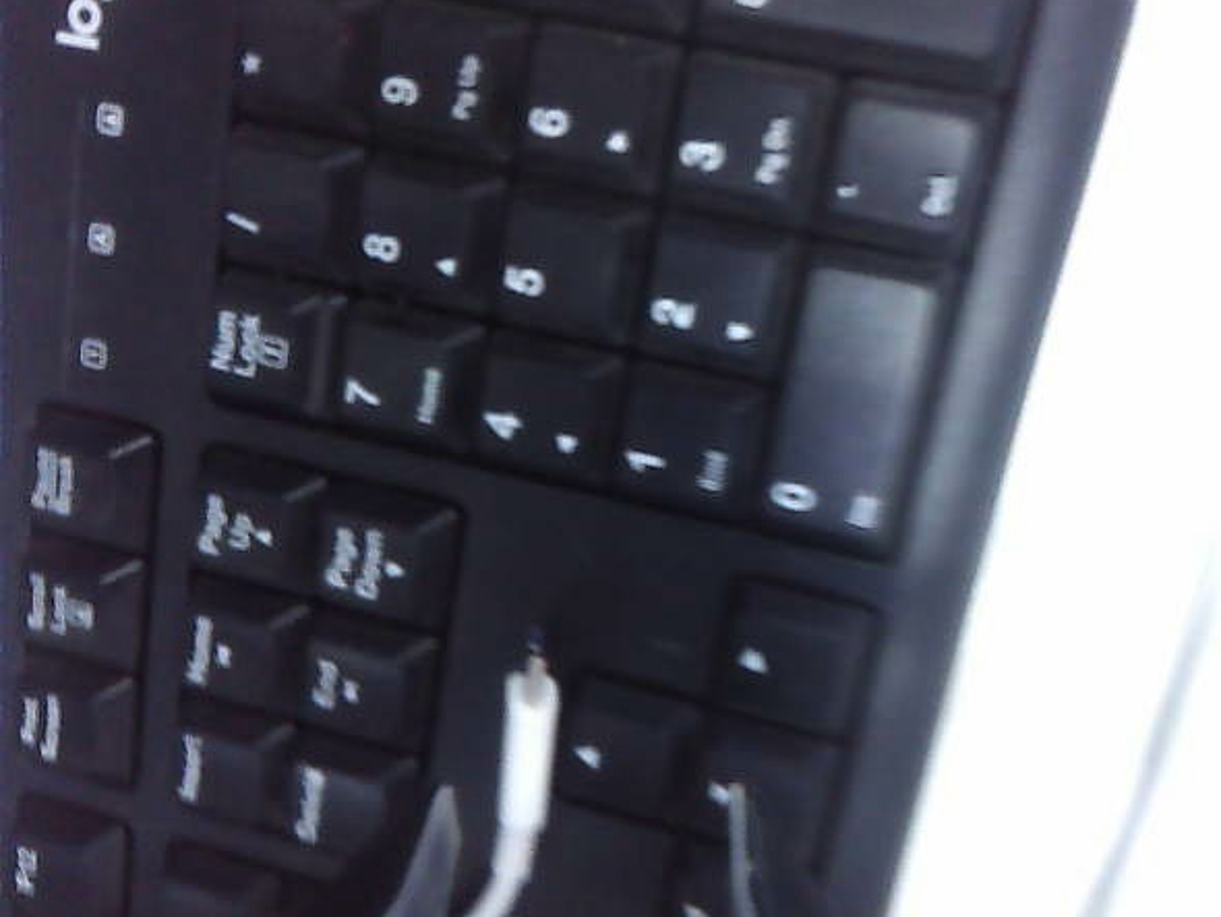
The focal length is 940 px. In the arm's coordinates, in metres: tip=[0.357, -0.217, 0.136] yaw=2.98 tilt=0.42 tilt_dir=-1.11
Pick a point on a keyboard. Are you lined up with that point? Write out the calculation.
Keyboard: pixel (623, 232)
Spot straight below the gripper: (665, 676)
Offset right in the image ≈ -0.006 m
Offset up in the image ≈ 0.057 m
Image right, in the arm's axes = (cos(yaw), sin(yaw)) = (cos(2.98), sin(2.98)) = (-0.987, 0.161)
Image up, in the arm's axes = (-sin(yaw), cos(yaw)) = (-0.161, -0.987)
Move = offset right * image right + offset up * image up = -0.006 * (-0.987, 0.161) + 0.057 * (-0.161, -0.987) = (-0.003, -0.057) m
Goal = tip + move = (0.357, -0.217) + (-0.003, -0.057) = (0.354, -0.274) m
Distance to move = sqrt((-0.003)^2 + (-0.057)^2) = 0.057 m
Lined up (within 0.02 m)? 0.057 >= 0.02, so no
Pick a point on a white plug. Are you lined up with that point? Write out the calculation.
White plug: pixel (526, 742)
Spot straight below the gripper: (665, 676)
Offset right in the image ≈ -0.016 m
Offset up in the image ≈ -0.007 m
Image right, in the arm's axes = (cos(yaw), sin(yaw)) = (cos(2.98), sin(2.98)) = (-0.987, 0.161)
Image up, in the arm's axes = (-sin(yaw), cos(yaw)) = (-0.161, -0.987)
Move = offset right * image right + offset up * image up = -0.016 * (-0.987, 0.161) + (-0.007) * (-0.161, -0.987) = (0.017, 0.004) m
Goal = tip + move = (0.357, -0.217) + (0.017, 0.004) = (0.374, -0.213) m
Distance to move = sqrt(0.017^2 + 0.004^2) = 0.017 m
Lined up (within 0.02 m)? 0.017 < 0.02, so yes
